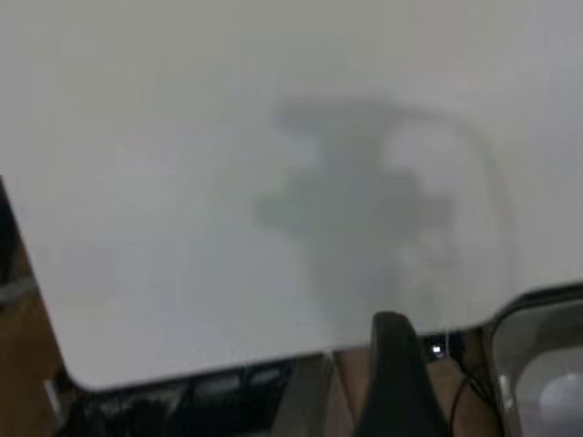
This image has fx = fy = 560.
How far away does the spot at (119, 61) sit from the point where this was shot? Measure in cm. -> 48.9cm
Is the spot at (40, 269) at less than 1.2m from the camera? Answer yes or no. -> Yes
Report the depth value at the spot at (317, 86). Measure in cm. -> 47.1cm
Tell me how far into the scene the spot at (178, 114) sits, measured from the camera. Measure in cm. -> 49.2cm
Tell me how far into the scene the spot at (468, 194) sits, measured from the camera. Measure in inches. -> 18.7in
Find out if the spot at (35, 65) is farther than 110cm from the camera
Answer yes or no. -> No
